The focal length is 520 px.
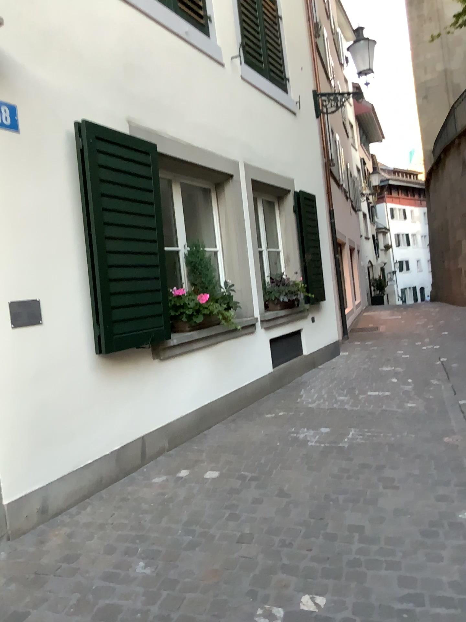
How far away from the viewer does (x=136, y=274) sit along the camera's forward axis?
11.9ft

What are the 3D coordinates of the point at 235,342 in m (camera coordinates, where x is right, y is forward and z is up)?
(0.03, 4.98, -0.37)

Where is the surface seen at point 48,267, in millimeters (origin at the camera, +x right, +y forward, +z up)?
(-1089, 3068, 219)

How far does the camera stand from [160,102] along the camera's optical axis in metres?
4.25

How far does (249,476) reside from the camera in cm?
332

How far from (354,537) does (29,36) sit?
332 cm

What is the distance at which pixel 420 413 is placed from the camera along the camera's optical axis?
173 inches

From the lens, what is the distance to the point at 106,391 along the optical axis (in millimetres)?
3475

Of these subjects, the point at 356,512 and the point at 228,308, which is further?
the point at 228,308

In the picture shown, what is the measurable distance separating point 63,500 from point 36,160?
2.00m

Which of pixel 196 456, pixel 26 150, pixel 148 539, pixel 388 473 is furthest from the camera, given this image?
pixel 196 456

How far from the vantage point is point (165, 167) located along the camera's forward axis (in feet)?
15.3

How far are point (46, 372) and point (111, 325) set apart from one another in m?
0.58

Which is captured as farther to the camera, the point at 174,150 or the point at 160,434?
the point at 174,150

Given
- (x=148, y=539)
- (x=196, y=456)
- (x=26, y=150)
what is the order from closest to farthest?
(x=148, y=539)
(x=26, y=150)
(x=196, y=456)

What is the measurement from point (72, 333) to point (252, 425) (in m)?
1.91

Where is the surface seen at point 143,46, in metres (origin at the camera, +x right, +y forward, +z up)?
(-0.70, 4.08, 2.04)

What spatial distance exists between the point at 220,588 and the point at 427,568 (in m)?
0.90

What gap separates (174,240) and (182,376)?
1.29 metres

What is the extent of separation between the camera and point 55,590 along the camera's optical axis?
2.24 metres

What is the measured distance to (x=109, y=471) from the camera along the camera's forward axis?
3387mm

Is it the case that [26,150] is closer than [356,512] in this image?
No

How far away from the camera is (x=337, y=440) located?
12.8 feet
